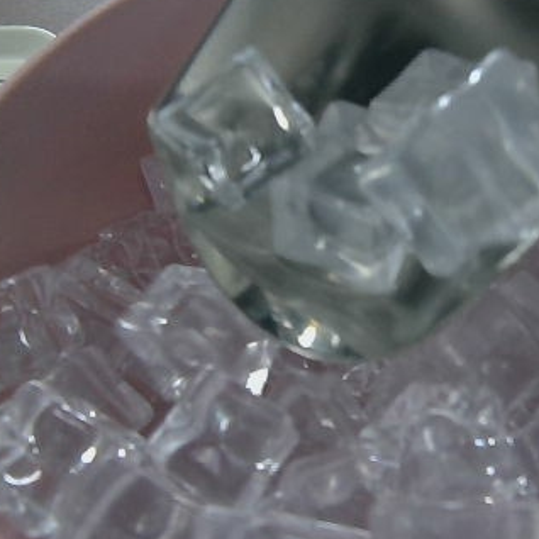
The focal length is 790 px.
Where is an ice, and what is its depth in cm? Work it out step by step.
Pixel: (229, 136)
Edges: (175, 174), (289, 94)
Size in pixels = √((289 − 175)² + (174 − 94)²) = 139 px
Real size ≈ 2.5 cm
Distance from the camera = focal length × real size / size in pixels = 790 × 2.5 / 139 = 14.2 cm
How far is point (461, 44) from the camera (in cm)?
16.1
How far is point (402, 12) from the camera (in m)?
0.172
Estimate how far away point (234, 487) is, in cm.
13.7
